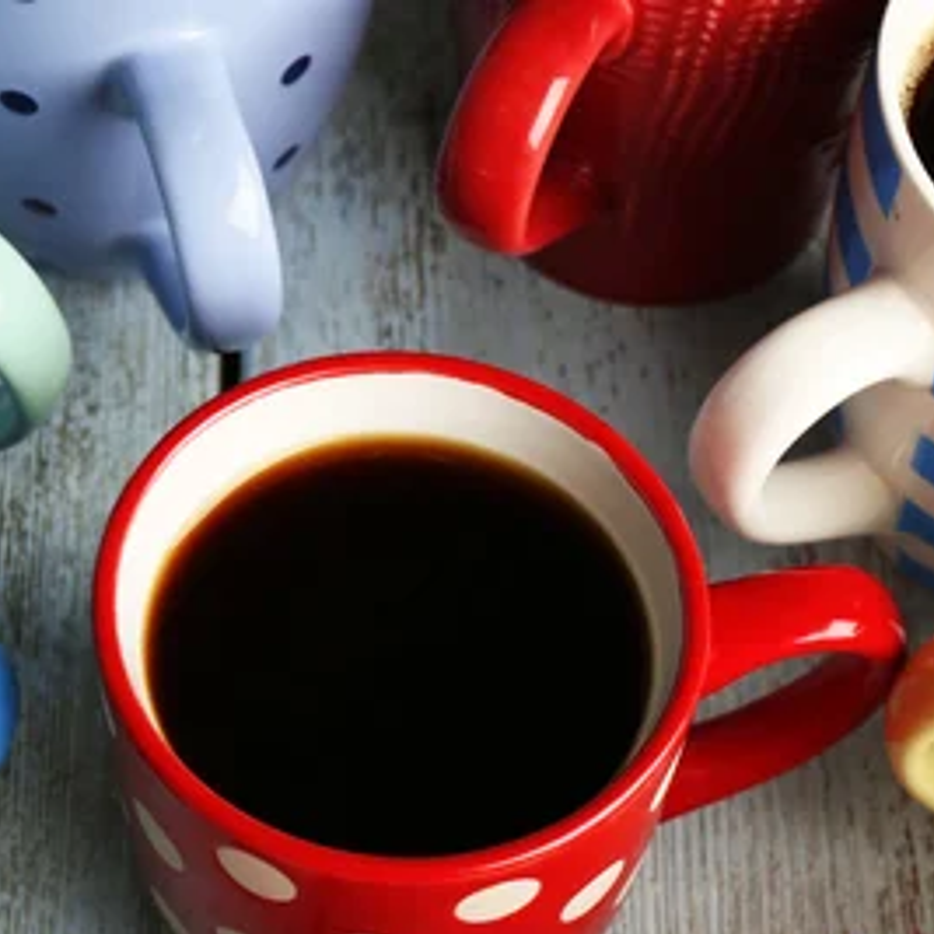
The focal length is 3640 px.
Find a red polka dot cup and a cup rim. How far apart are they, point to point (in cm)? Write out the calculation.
Red polka dot cup: at (508, 893), depth ~ 49.6 cm
Cup rim: at (379, 862), depth ~ 48.8 cm
Offset across the image ~ 1.8 cm
Depth offset = 49.6 - 48.8 = 0.8 cm
Total distance = sqrt(offset across the image**2 + depth offset**2) = sqrt(1.8**2 + 0.8**2) = 2.0 cm
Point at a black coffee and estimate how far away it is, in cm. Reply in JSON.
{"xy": [400, 652], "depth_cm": 53.8}
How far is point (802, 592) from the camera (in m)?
0.520
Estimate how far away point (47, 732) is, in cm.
58.0
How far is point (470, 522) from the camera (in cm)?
54.5
